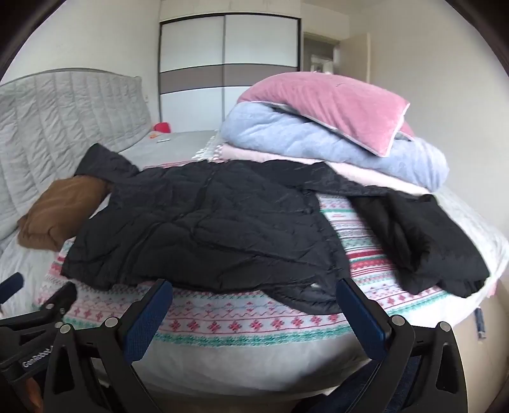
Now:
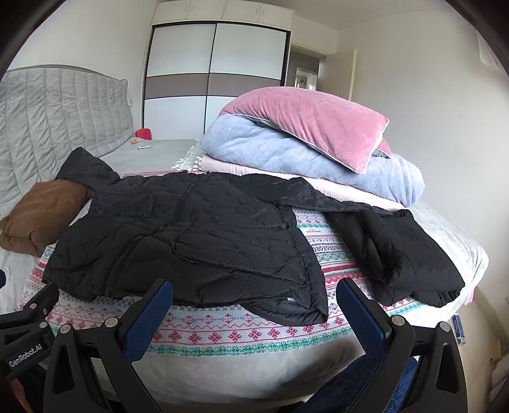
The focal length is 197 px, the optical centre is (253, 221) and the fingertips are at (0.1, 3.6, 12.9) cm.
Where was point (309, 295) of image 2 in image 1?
[335, 282]
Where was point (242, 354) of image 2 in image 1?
[263, 344]
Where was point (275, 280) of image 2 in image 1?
[300, 264]
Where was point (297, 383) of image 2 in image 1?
[320, 375]
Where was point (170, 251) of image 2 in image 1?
[188, 236]
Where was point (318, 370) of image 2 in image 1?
[342, 362]
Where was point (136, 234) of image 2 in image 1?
[155, 221]
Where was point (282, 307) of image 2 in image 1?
[306, 295]
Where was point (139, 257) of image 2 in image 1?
[157, 243]
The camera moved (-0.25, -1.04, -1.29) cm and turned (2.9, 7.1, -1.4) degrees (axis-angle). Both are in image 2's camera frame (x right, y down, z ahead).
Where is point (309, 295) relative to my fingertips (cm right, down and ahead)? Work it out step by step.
Same point in image 1: (335, 282)
Lens distortion: too large to triangulate
Estimated depth ≈ 28.0 cm
Right of the camera ≈ 8.6 cm
Down from the camera ≈ 11.6 cm
Offset = (right, down, depth) - fingertips = (8.6, 11.6, 28.0) - (0.1, 3.6, 12.9) = (8.5, 8.0, 15.1) cm
Would closing now pinch that exact spot? no
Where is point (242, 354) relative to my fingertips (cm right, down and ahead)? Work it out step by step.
Same point in image 1: (263, 344)
Lens distortion: too large to triangulate
Estimated depth ≈ 22.2 cm
Right of the camera ≈ -1.6 cm
Down from the camera ≈ 18.2 cm
Offset = (right, down, depth) - fingertips = (-1.6, 18.2, 22.2) - (0.1, 3.6, 12.9) = (-1.7, 14.6, 9.3) cm
Would closing now pinch that exact spot? no
